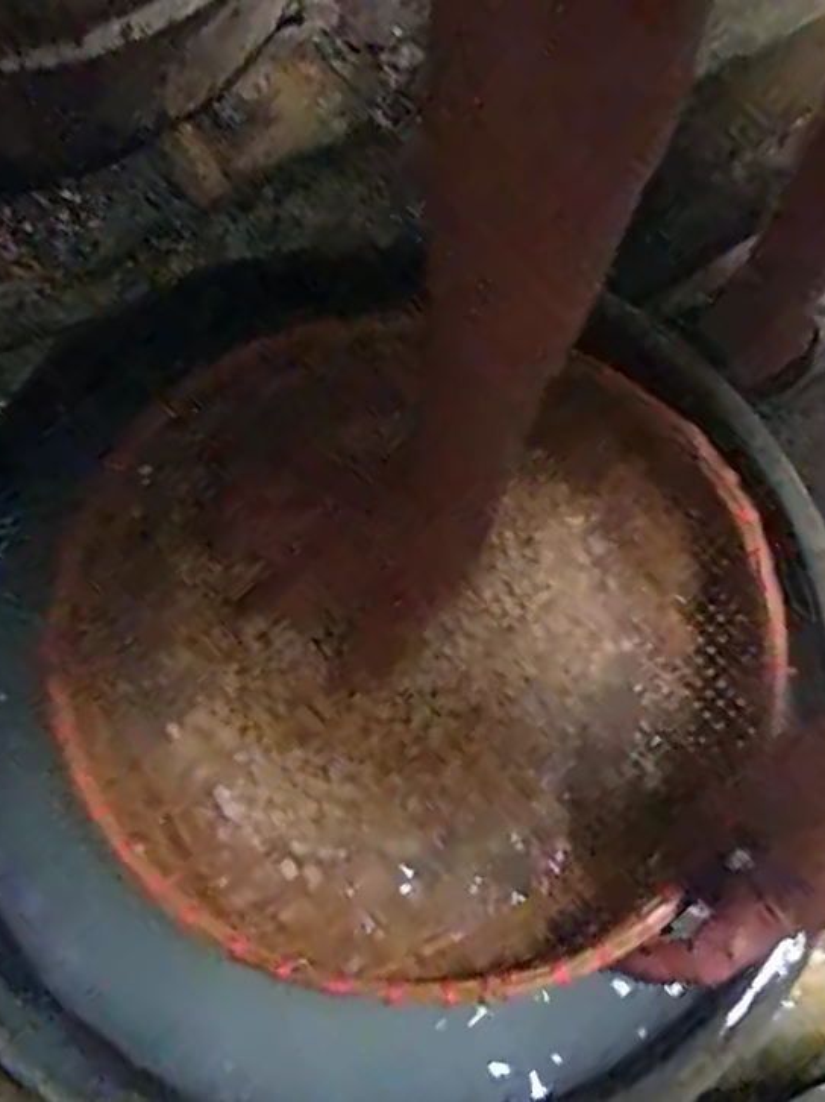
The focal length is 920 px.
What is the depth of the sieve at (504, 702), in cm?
47.4
